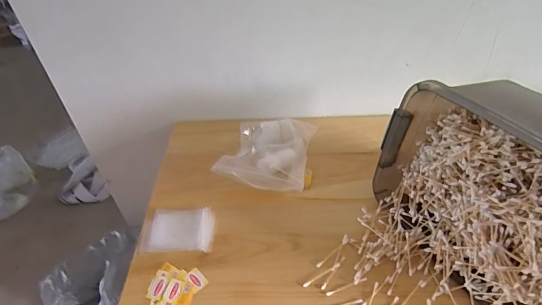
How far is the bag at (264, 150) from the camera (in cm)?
71.8
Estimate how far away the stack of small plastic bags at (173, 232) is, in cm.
61.3
